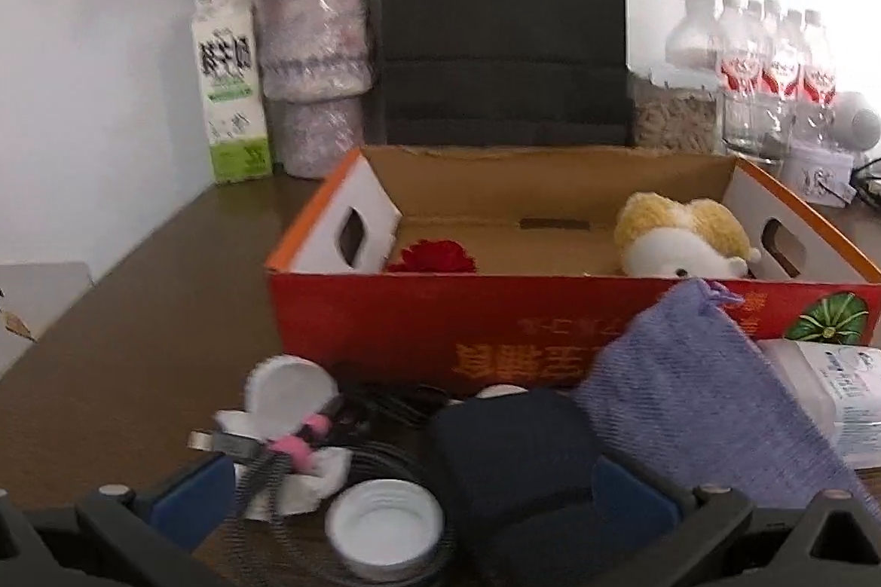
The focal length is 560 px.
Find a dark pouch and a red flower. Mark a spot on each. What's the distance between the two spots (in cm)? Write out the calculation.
Dark pouch: at (518, 475), depth: about 19.3 cm
Red flower: at (431, 257), depth: about 35.5 cm
Difference in the image plane: about 9.7 cm
Depth difference = 35.5 - 19.3 = 16.2 cm
Distance = sqrt(difference in the image plane^2 + depth difference^2) = sqrt(9.7^2 + 16.2^2) = 18.9 cm
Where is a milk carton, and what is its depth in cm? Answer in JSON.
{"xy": [229, 83], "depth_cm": 58.9}
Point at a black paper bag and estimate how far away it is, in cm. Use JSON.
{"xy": [502, 15], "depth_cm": 51.0}
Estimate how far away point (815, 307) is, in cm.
23.3
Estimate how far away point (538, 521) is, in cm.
17.4
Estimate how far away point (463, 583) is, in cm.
19.2
